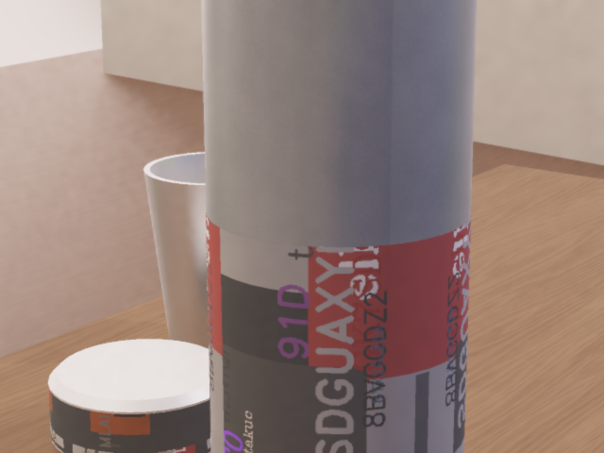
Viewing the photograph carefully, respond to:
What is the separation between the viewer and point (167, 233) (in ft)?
2.500

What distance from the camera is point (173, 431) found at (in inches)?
25.34

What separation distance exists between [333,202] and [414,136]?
32 mm

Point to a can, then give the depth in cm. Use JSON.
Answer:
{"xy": [132, 398], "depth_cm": 64.1}

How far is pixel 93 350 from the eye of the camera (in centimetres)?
69.9

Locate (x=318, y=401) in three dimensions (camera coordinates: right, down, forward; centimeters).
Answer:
(0.5, 5.5, 45.9)

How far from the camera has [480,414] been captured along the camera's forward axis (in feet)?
2.333

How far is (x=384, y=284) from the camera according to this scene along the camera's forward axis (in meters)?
0.450

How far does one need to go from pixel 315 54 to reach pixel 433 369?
0.111 meters

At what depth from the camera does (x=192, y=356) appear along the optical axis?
691 millimetres

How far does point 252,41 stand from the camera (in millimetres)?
436

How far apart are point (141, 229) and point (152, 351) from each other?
122.59 inches

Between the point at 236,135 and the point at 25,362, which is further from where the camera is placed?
the point at 25,362

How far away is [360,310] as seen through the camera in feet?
1.477

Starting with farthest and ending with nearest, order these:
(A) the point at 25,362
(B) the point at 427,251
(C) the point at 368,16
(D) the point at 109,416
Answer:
1. (A) the point at 25,362
2. (D) the point at 109,416
3. (B) the point at 427,251
4. (C) the point at 368,16

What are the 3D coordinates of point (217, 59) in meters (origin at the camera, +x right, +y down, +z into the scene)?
(-0.026, -0.051, 0.450)

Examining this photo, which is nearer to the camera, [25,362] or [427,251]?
[427,251]

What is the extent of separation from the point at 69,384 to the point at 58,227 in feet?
10.493
